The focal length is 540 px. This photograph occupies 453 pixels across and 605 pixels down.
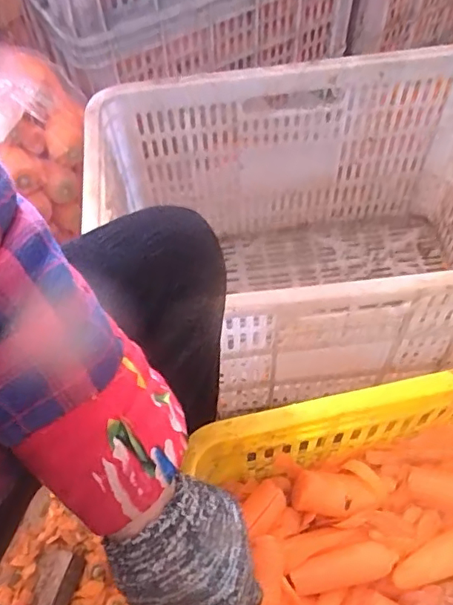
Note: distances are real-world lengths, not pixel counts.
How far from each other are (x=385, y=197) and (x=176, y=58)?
0.40 m

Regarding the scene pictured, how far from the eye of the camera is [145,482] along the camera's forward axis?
286 mm

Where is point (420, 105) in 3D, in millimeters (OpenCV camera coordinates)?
(259, -256, 789)

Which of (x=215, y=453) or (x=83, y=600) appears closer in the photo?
(x=215, y=453)

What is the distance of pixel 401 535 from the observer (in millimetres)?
483

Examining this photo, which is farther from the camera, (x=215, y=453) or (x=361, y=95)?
(x=361, y=95)

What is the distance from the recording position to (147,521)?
29.2 centimetres

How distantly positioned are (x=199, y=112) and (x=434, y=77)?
303 millimetres

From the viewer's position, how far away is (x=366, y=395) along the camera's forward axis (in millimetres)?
450

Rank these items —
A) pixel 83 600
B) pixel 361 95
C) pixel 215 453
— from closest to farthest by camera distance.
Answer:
pixel 215 453 → pixel 83 600 → pixel 361 95

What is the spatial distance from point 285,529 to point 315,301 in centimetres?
22.3

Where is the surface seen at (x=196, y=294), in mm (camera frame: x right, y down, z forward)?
(-22, -3, 384)

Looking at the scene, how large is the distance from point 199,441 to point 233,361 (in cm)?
19.8

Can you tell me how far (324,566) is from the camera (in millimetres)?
457

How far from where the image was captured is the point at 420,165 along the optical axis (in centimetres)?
89.8

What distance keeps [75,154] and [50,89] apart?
89 mm

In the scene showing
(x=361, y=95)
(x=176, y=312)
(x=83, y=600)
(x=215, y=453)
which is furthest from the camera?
(x=361, y=95)

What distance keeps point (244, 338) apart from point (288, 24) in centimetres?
63.3

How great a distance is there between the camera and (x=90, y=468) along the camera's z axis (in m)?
0.28

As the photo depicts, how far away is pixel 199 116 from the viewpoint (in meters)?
0.77

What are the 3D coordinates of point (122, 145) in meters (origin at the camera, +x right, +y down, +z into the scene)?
(-0.142, -0.205, 0.771)

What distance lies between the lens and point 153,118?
0.76 m
